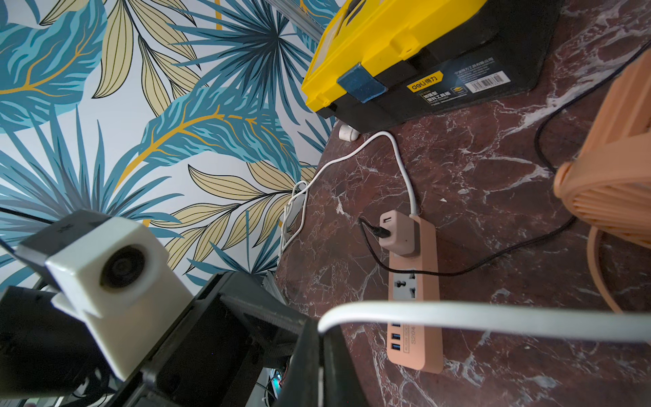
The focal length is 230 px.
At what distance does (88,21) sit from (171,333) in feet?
2.464

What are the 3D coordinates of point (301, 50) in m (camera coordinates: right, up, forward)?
(-0.058, 0.448, 0.735)

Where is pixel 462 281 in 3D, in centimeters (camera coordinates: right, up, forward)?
(15.7, -8.3, 25.2)

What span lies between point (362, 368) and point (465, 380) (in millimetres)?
142

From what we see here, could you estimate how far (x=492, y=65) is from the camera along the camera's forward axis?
24.4cm

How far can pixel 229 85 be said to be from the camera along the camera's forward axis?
661 mm

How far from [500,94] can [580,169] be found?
21.3cm

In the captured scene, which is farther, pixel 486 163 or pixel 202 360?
pixel 486 163

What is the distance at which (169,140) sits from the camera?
618 mm

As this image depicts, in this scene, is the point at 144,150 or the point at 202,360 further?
the point at 144,150

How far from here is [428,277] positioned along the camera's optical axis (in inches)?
10.45

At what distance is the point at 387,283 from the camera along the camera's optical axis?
0.336m

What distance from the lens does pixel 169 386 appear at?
4.83 inches

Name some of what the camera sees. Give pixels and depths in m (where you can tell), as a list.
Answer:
- fan cord (493, 317)
- orange fan (613, 176)
- adapter (397, 234): 0.256 m
- power strip (415, 292): 0.260 m

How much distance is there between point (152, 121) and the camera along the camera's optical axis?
23.53 inches

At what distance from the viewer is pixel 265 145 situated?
721mm

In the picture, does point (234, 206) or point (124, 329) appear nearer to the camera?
point (124, 329)

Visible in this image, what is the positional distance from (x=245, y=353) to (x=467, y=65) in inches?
13.46
